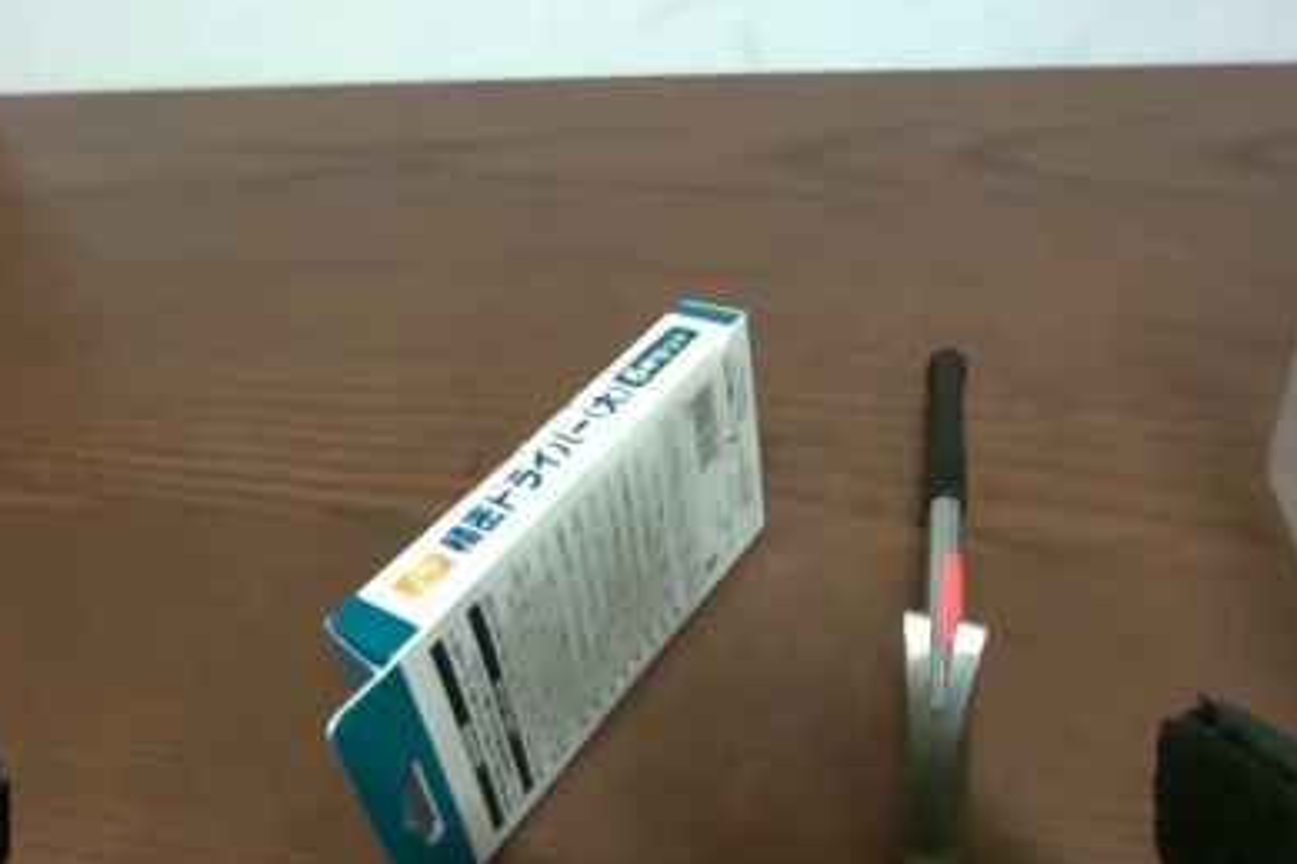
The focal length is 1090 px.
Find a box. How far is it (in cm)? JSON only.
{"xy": [501, 632], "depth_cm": 23.0}
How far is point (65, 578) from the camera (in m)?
0.34
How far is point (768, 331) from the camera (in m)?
0.41
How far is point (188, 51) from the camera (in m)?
0.65
